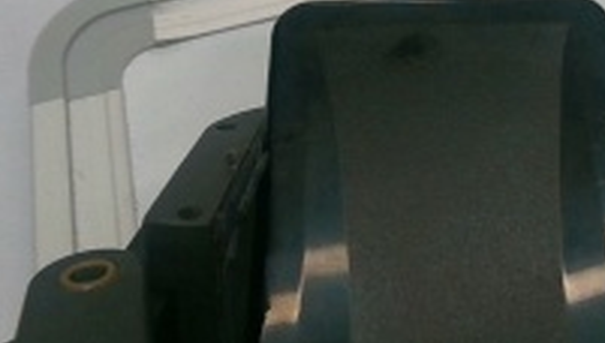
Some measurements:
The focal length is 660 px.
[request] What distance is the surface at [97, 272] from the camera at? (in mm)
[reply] It's about 71 millimeters away.
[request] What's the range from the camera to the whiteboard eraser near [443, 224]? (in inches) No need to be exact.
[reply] Somewhere near 3 inches.
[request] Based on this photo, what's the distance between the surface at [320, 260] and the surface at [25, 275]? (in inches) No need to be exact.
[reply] About 3 inches.
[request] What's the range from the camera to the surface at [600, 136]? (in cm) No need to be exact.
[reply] 8 centimeters.
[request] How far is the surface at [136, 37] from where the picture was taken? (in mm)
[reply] Roughly 134 millimeters from the viewpoint.
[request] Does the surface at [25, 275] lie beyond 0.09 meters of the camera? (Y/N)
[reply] Y
